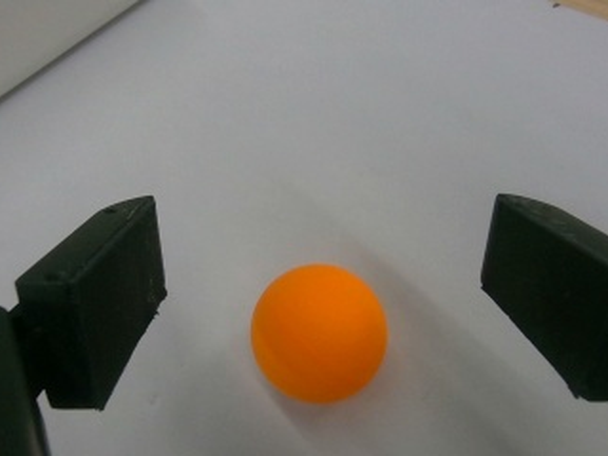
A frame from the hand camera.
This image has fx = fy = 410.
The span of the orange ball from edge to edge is 39 millimetres.
